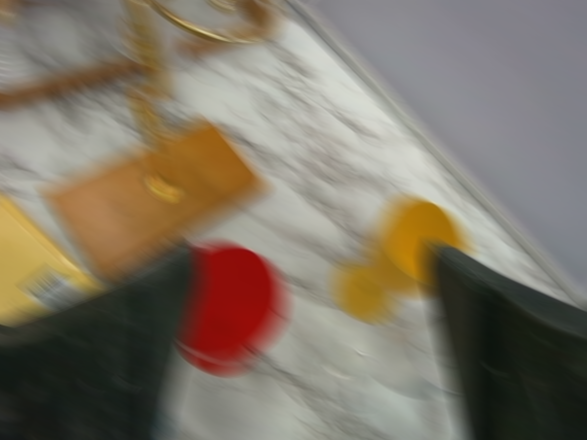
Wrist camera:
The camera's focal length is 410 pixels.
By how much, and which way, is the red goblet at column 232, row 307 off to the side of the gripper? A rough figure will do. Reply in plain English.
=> 7 cm to the left, roughly.
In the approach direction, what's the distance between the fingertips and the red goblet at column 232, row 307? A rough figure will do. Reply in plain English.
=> Close to 6 cm.
